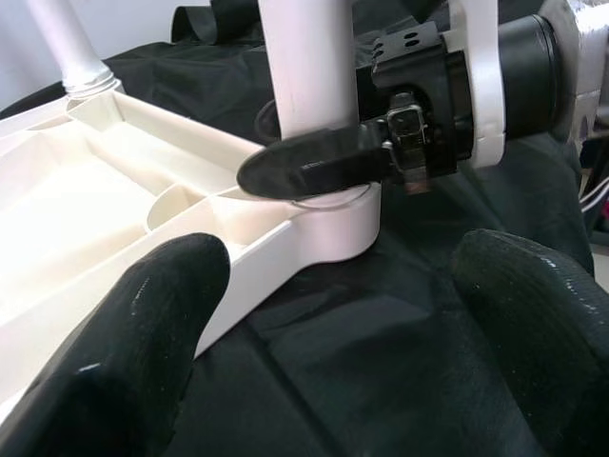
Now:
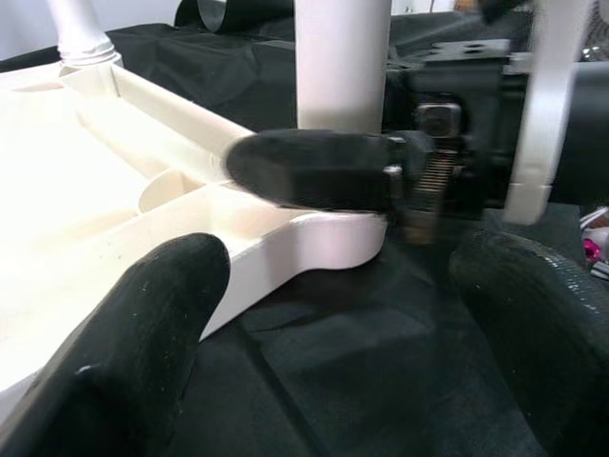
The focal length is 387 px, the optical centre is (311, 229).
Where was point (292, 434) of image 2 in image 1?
[301, 423]
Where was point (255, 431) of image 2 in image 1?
[267, 423]
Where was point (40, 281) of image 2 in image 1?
[64, 304]
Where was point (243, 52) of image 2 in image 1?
[235, 62]
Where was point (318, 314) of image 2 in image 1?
[320, 309]
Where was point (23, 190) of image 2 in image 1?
[44, 222]
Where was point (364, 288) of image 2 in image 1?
[364, 278]
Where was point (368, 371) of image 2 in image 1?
[369, 358]
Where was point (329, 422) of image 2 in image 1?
[334, 408]
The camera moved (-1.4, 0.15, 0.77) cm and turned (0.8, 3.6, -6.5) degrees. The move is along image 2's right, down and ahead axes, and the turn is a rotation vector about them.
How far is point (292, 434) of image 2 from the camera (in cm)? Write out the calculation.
Same point in image 1: (301, 423)
Lens distortion: small
Corrected for the turn = (301, 423) rotated by (-0.8, -3.6, 6.5) degrees = (254, 427)
Shift in x = 254 - 292 = -38 px
Pixels from centre = 254 - 311 = -57 px
Depth = (focal length × move right - pixels from centre × move ahead) / shift = (387 × (-1.4) - (-57) × 0.77) / (-38) = (-541.8 - (-43.89)) / (-38) = -497.91 / (-38) = 13.1 cm
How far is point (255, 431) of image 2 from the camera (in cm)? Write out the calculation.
Same point in image 1: (267, 423)
Lens distortion: small
Corrected for the turn = (267, 423) rotated by (-0.8, -3.6, 6.5) degrees = (219, 424)
Shift in x = 219 - 255 = -36 px
Pixels from centre = 219 - 311 = -92 px
Depth = (focal length × move right - pixels from centre × move ahead) / shift = (387 × (-1.4) - (-92) × 0.77) / (-36) = (-541.8 - (-70.84)) / (-36) = -470.96 / (-36) = 13.1 cm
